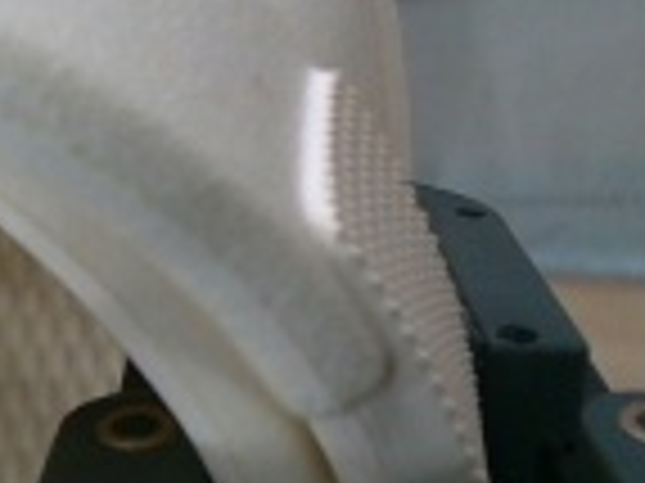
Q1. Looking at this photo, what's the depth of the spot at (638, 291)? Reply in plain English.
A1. The camera sees the spot at (638, 291) at a depth of 33.8 centimetres.

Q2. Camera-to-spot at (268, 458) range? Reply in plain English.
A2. The estimated depth of the spot at (268, 458) from the camera is 6.7 centimetres.

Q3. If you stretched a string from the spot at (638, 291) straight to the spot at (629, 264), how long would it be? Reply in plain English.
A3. The real-world distance between the spot at (638, 291) and the spot at (629, 264) is approximately 1.1 centimetres.

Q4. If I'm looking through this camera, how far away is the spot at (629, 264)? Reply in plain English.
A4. In camera coordinates, the spot at (629, 264) has a depth of 34.3 centimetres.

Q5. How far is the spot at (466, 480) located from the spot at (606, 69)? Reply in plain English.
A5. In the real scene, the spot at (466, 480) and the spot at (606, 69) are separated by 33.1 centimetres, point to point.

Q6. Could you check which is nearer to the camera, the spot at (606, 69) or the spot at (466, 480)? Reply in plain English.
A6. Of the spot at (606, 69) and the spot at (466, 480), the camera is closer to the spot at (466, 480).

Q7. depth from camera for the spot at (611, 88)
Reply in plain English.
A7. In camera coordinates, the spot at (611, 88) has a depth of 36.8 centimetres.

